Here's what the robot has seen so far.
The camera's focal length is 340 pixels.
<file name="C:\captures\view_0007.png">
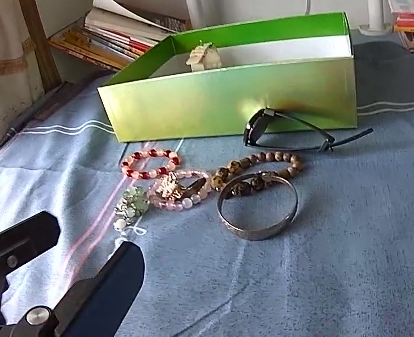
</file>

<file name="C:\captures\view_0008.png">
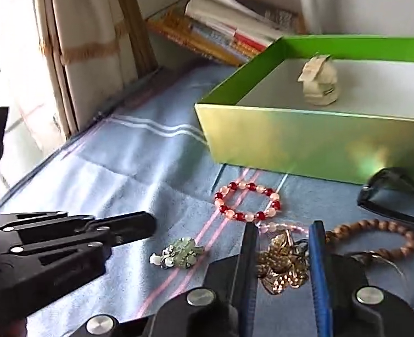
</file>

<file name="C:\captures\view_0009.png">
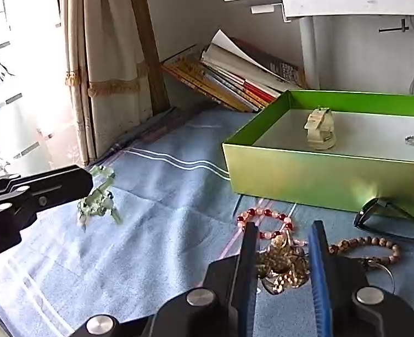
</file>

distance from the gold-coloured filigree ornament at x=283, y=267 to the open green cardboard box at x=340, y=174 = 244 mm
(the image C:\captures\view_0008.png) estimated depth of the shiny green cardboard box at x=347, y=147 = 258 mm
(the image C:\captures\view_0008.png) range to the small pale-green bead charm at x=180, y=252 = 280 mm
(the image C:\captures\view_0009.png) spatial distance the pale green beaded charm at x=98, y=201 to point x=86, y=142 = 394 mm
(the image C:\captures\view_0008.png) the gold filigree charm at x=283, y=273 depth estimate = 121 mm
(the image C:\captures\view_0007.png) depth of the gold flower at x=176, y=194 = 286 mm
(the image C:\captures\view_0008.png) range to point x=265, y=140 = 309 mm
